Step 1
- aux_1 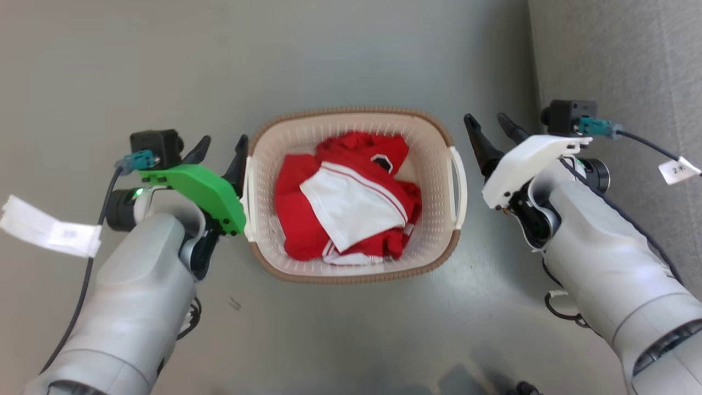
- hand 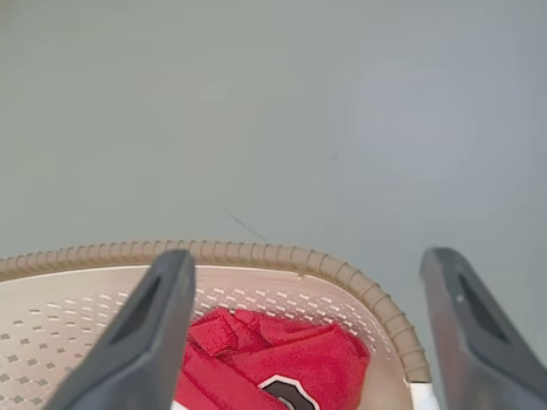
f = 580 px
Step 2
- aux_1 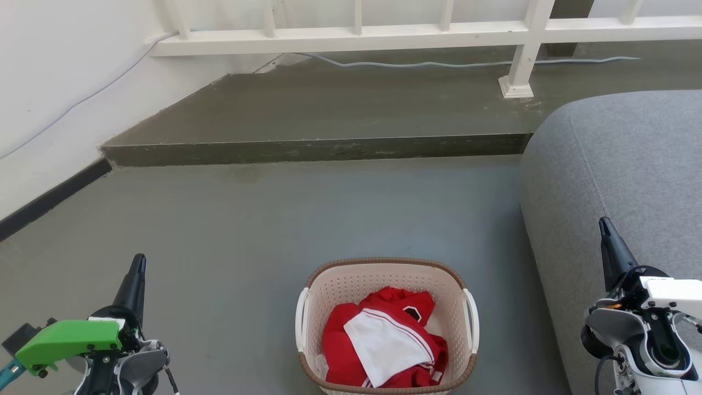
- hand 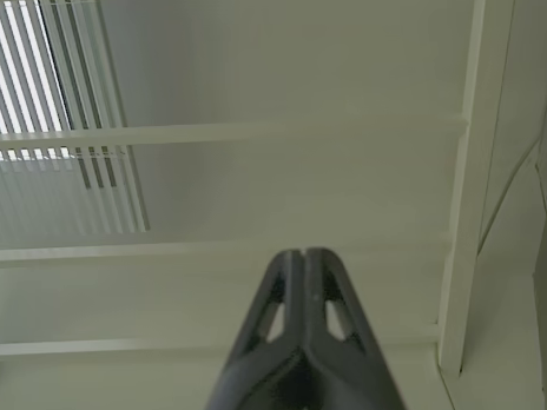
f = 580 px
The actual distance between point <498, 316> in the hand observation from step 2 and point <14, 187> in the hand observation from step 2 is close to 931 millimeters.
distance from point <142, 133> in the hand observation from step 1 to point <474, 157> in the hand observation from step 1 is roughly 266 millimeters
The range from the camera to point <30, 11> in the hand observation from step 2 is 893 millimeters.
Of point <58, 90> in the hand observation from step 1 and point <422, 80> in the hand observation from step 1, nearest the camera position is point <422, 80> in the hand observation from step 1.
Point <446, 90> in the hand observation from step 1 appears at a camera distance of 400 millimeters.
